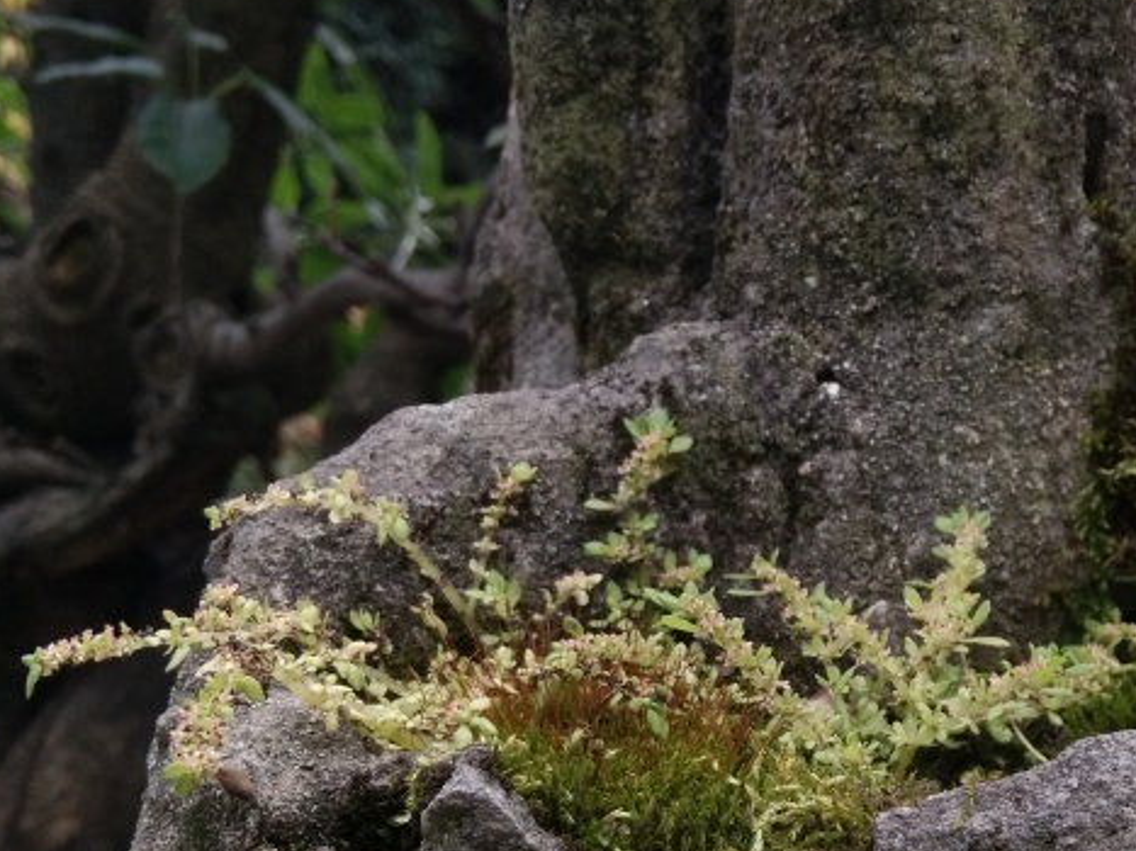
[INFO] range to the small green plant at <650, 682>: 31.2 cm
[INFO] the surface at <879, 348> distance from viewpoint: 37.3 cm
[INFO] less depth (the surface at <589, 679> vs the surface at <1054, 416>): The surface at <589, 679>
[INFO] 3D dist the surface at <879, 348> to the small green plant at <650, 682>: 9.2 cm
[INFO] camera range to the surface at <730, 823>: 28.9 cm
